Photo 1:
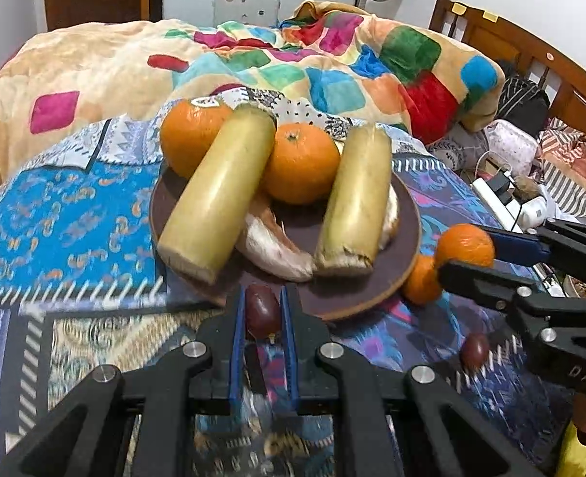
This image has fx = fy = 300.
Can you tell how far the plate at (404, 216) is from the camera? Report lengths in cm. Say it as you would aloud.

twenty-one centimetres

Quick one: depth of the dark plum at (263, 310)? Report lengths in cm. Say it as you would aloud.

twelve centimetres

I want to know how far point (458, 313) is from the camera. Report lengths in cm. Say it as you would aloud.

eighteen centimetres

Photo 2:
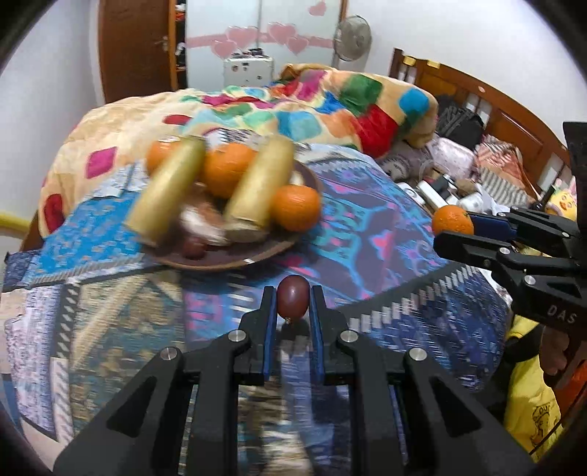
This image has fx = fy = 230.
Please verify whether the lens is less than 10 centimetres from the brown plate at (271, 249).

no

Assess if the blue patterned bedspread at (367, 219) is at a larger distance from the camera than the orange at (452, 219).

yes

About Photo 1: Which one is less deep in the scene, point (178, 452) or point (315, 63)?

point (178, 452)

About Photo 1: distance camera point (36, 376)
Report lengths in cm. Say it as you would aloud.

eleven centimetres

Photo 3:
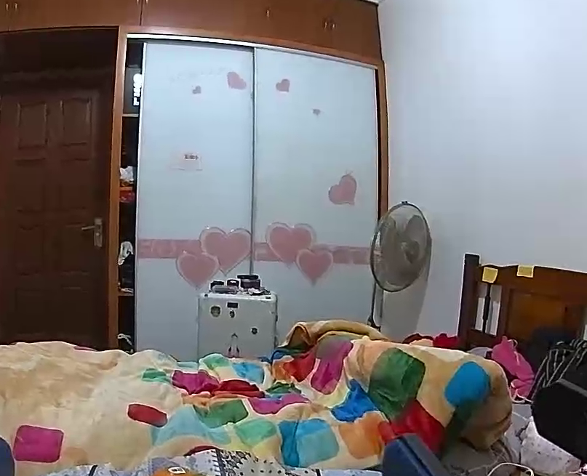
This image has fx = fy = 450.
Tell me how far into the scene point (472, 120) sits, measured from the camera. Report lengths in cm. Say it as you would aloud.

one hundred ninety centimetres

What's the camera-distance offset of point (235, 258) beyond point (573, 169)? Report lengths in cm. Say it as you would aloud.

ninety-eight centimetres

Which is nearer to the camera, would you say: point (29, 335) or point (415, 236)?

point (415, 236)

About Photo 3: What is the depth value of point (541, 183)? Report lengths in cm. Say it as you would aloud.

one hundred fifty-two centimetres

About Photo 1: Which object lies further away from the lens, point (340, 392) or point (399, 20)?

point (399, 20)

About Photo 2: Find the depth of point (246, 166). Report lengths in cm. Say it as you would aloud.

twenty centimetres

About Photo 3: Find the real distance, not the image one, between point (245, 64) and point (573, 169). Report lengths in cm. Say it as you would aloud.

one hundred seventy-five centimetres

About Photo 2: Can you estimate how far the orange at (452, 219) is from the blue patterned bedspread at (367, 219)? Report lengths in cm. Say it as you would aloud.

eleven centimetres

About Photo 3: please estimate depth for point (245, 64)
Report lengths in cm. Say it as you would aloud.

two hundred thirty-nine centimetres

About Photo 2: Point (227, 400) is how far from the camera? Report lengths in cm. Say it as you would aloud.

five centimetres

